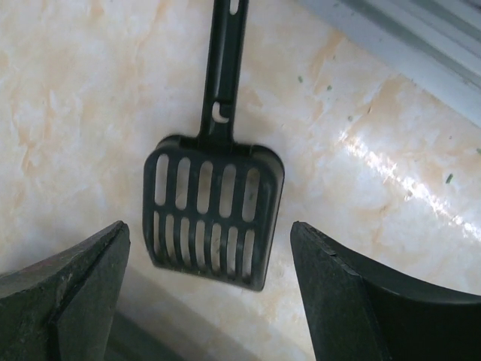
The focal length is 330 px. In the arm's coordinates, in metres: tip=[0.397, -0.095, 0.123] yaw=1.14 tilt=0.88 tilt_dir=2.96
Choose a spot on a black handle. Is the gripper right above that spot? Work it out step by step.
Black handle: pixel (228, 22)
Where the gripper would land: (242, 211)
Error right in the picture ≈ -0.010 m
Error up in the picture ≈ 0.122 m
Picture right, in the arm's axes = (cos(yaw), sin(yaw)) = (cos(1.14), sin(1.14)) = (0.418, 0.909)
Picture up, in the arm's axes = (-sin(yaw), cos(yaw)) = (-0.909, 0.418)
Move = error right × picture right + error up × picture up = -0.010 × (0.418, 0.909) + 0.122 × (-0.909, 0.418) = (-0.115, 0.042) m
Goal = tip + move = (0.397, -0.095) + (-0.115, 0.042) = (0.282, -0.053) m
Distance to move = √((-0.115)² + 0.042²) = 0.122 m
Lined up (within 0.02 m)? 0.122 ≥ 0.02, so no
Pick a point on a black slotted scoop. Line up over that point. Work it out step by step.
Black slotted scoop: pixel (214, 178)
Where the gripper would land: (242, 211)
Error right in the picture ≈ -0.019 m
Error up in the picture ≈ 0.021 m
Picture right, in the arm's axes = (cos(yaw), sin(yaw)) = (cos(1.14), sin(1.14)) = (0.418, 0.909)
Picture up, in the arm's axes = (-sin(yaw), cos(yaw)) = (-0.909, 0.418)
Move = error right × picture right + error up × picture up = -0.019 × (0.418, 0.909) + 0.021 × (-0.909, 0.418) = (-0.027, -0.008) m
Goal = tip + move = (0.397, -0.095) + (-0.027, -0.008) = (0.370, -0.103) m
Distance to move = √((-0.027)² + (-0.008)²) = 0.028 m
Already lined up (within 0.02 m)? 0.028 ≥ 0.02, so no
